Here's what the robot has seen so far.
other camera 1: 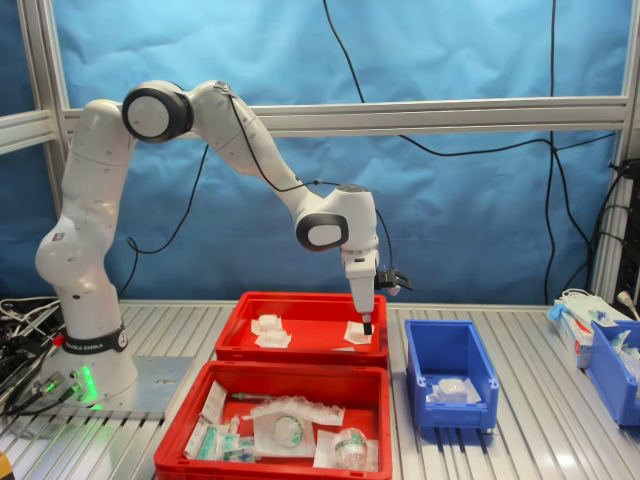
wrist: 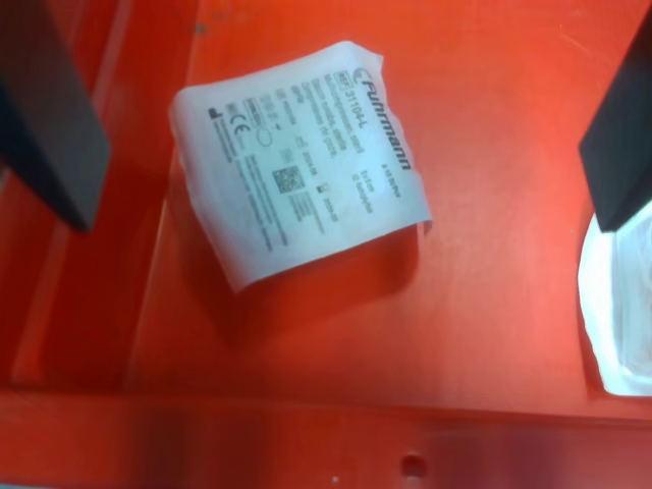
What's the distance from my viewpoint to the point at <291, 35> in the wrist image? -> 0.256 metres.
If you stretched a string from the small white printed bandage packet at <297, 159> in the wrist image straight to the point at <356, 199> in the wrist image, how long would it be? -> 0.023 metres.
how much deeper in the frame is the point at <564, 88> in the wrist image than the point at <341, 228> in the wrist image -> 0.058 metres.
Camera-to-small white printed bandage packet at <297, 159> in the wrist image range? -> 0.195 metres.
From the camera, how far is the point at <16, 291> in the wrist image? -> 0.132 metres.
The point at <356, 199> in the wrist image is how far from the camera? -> 0.189 metres.
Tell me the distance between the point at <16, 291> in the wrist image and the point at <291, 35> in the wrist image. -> 0.164 metres.
